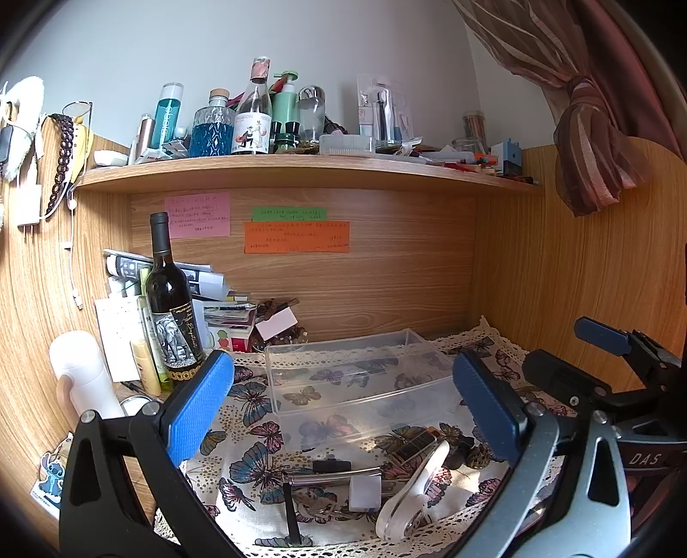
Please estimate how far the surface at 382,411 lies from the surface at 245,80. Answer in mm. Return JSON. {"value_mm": 647}
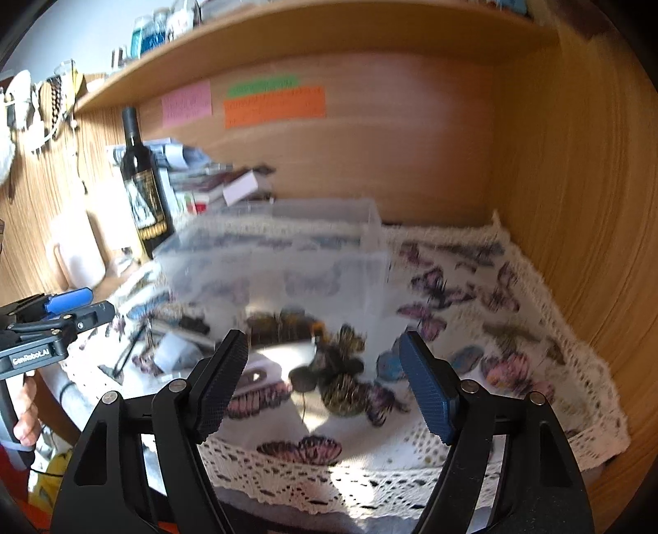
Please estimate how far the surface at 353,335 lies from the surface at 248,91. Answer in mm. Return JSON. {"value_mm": 467}
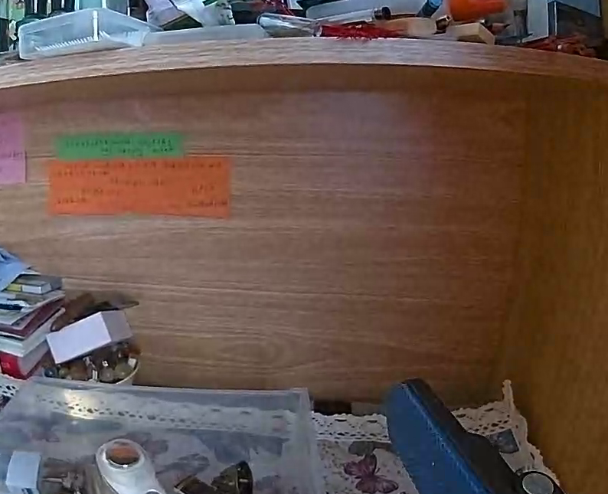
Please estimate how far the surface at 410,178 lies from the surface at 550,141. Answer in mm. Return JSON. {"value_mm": 152}
